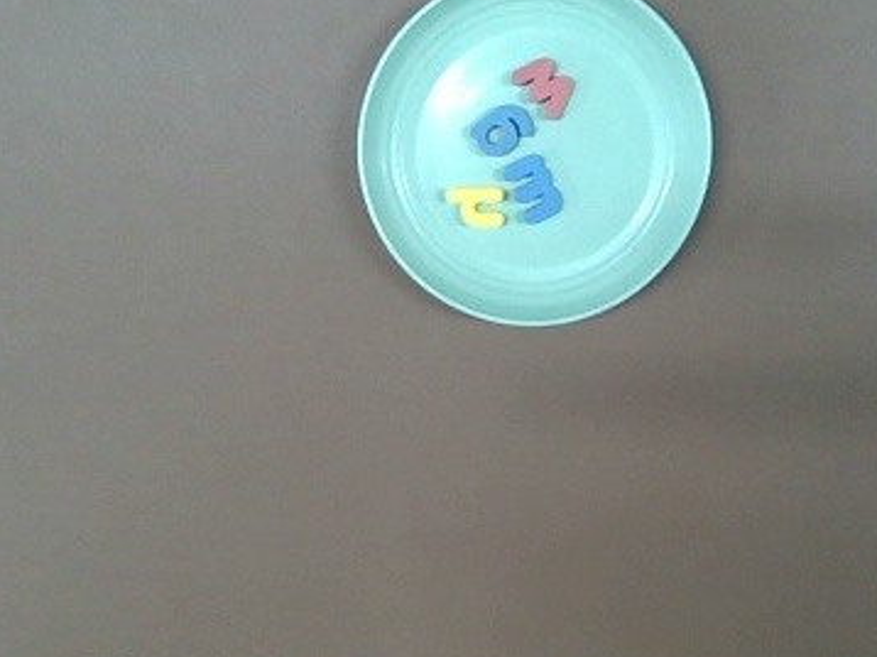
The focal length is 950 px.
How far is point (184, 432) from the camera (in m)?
0.613
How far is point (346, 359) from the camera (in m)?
0.596
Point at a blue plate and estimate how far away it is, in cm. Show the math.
Location: (532, 133)
Edge pixels: (410, 270), (660, 20)
Span in the image = √((660 − 410)² + (270 − 20)²) = 354 px
Physical span ≈ 19.8 cm
Depth = focal length × physical span ÷ span in the image = 950 × 19.8 ÷ 354 = 53.1 cm
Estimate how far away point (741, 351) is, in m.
0.583
